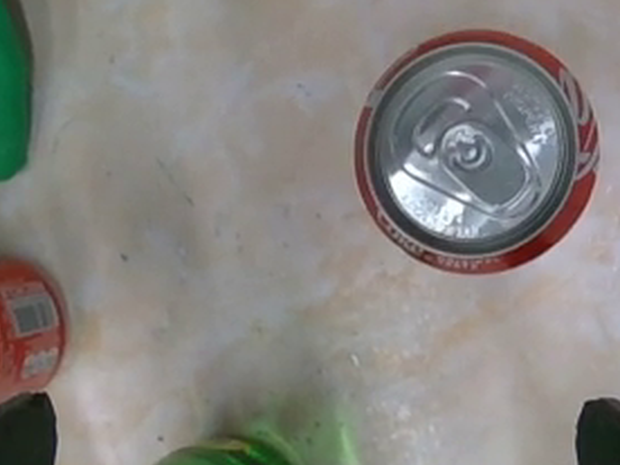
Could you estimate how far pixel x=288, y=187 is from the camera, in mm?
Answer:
Around 355 millimeters.
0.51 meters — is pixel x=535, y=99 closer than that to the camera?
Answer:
Yes.
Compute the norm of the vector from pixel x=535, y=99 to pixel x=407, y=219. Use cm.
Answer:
Around 4.4 centimeters.
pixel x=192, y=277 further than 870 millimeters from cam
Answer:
No.
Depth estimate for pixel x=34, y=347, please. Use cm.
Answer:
Around 35.1 centimeters.
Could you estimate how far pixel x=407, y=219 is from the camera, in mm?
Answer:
Around 229 millimeters.
